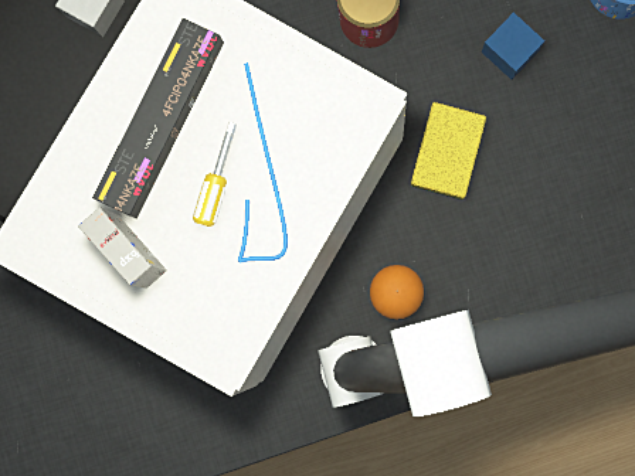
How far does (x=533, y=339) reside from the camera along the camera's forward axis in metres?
0.905

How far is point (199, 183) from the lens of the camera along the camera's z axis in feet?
4.129

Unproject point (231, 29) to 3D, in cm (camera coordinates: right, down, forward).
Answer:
(-8.9, -21.8, 126.9)

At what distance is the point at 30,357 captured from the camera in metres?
1.505

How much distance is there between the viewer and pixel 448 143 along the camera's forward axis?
4.819ft

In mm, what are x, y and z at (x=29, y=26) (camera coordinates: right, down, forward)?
(-324, -240, 1397)

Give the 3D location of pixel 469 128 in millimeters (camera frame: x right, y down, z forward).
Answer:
(186, -134, 1469)

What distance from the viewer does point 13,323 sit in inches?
59.42

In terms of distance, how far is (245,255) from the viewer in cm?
125.0

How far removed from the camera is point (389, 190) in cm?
149.7

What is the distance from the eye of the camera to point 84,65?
4.561 ft

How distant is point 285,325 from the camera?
4.421 feet
